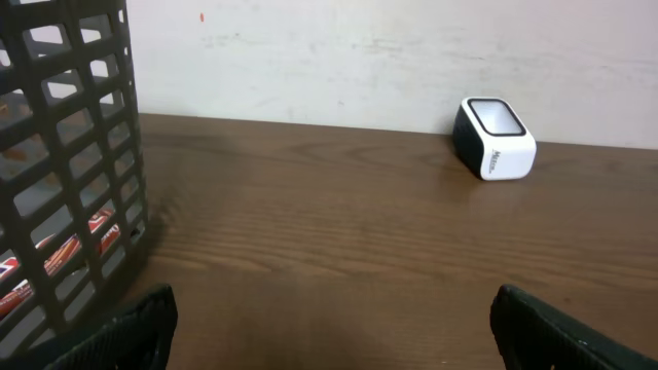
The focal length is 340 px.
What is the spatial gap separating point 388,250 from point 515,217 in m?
0.186

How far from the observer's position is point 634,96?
22.75 inches

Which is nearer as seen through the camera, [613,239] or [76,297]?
[76,297]

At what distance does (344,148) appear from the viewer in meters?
0.532

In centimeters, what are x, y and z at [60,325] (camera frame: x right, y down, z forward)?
(-16.3, 8.4, 19.8)

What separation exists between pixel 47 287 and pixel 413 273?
0.280 metres

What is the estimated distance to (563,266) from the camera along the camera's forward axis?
35.2cm

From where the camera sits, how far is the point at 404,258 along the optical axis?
344 mm

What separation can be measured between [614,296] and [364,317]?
0.828 feet

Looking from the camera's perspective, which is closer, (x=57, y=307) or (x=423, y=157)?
(x=57, y=307)

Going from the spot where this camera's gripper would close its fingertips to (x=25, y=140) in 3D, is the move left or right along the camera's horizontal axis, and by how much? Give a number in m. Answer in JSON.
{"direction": "left", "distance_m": 0.139}

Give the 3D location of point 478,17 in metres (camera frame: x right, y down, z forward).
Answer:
(0.227, -0.258, 0.511)

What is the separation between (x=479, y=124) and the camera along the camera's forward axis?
1.569 ft

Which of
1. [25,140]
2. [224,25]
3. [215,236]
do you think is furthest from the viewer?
[224,25]

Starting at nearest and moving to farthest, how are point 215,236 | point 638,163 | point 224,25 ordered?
point 215,236 → point 224,25 → point 638,163

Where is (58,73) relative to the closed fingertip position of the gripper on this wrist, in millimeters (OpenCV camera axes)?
(-132, -88, 65)

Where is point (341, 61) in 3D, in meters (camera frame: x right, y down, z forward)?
(0.017, -0.202, 0.544)

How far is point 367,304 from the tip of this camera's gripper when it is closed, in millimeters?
213

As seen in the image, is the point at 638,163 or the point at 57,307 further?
the point at 638,163

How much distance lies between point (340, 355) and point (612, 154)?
2.084 feet

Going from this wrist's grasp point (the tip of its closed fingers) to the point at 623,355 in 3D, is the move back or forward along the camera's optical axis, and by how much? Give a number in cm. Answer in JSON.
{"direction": "back", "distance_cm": 3.7}

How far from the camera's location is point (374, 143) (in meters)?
0.558

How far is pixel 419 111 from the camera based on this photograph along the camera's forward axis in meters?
0.590

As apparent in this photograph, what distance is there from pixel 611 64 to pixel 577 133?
123mm

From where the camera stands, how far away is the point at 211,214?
37.5 centimetres

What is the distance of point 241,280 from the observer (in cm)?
30.4

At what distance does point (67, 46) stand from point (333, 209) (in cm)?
29.0
